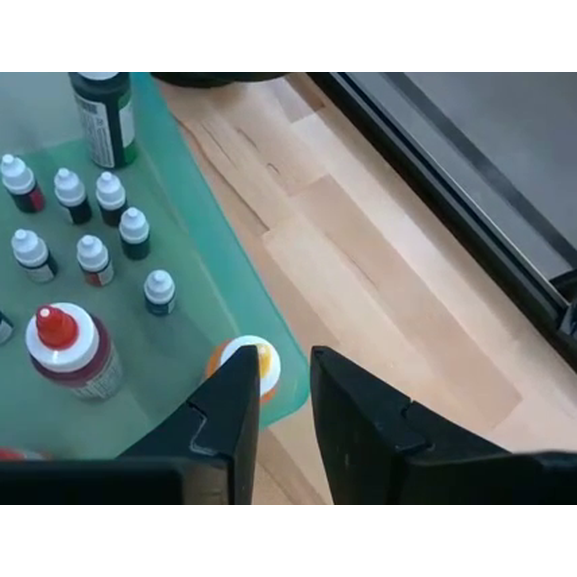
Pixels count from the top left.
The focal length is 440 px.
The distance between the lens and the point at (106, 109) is 25.7 centimeters.
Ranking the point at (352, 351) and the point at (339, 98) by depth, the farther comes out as the point at (339, 98).
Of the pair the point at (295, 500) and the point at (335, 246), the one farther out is the point at (335, 246).
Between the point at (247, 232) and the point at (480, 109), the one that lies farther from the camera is the point at (480, 109).
